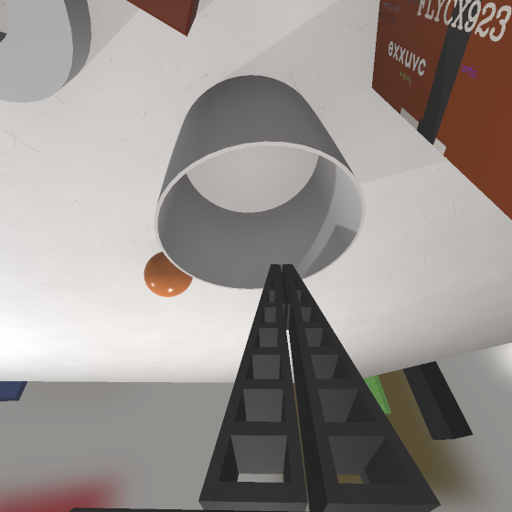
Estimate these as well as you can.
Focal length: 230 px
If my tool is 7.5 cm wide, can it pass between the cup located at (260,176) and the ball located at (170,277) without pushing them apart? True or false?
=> false
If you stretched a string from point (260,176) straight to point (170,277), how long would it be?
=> ~10.3 cm
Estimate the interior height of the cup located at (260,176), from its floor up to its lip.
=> ~6.4 cm
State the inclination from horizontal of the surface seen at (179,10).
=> ~0 degrees
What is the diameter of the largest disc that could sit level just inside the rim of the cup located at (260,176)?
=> ~8.7 cm
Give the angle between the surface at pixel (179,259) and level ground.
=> ~89 degrees
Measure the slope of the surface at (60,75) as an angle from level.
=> ~1 degree
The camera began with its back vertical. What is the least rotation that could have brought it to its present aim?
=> ~37 degrees
